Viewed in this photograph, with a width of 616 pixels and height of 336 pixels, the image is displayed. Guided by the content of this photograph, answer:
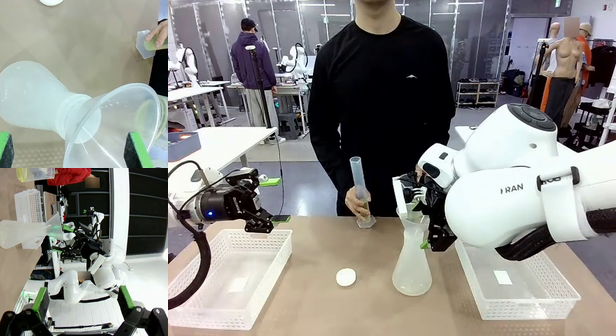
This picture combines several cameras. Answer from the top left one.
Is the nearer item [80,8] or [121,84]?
[80,8]

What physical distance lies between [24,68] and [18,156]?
15.3cm

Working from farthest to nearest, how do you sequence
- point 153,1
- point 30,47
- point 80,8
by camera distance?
1. point 153,1
2. point 80,8
3. point 30,47

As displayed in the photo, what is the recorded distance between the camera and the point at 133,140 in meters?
0.123

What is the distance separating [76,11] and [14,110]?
209mm

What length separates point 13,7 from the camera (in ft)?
0.975

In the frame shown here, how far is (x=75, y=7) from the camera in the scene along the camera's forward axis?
363 millimetres

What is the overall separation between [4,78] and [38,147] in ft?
0.447

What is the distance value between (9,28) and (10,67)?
0.201 ft

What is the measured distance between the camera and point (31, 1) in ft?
1.028

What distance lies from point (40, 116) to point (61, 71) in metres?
0.091

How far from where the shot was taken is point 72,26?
36.3 cm

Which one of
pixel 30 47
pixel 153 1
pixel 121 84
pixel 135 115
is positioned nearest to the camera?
pixel 135 115

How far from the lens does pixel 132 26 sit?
0.455m

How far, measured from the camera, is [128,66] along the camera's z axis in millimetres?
458

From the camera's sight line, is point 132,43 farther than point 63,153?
Yes

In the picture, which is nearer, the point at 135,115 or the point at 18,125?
the point at 135,115

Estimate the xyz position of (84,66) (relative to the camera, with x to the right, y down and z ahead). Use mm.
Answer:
(1, -33, 388)

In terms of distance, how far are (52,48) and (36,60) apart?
0.118 feet

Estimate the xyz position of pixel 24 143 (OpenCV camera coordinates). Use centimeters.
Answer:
(-10.1, 10.2, 33.4)

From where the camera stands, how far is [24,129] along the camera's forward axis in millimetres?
332

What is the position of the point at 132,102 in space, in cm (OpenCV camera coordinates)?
(4.0, 1.5, 16.9)

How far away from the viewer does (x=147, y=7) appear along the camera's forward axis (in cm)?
48.1
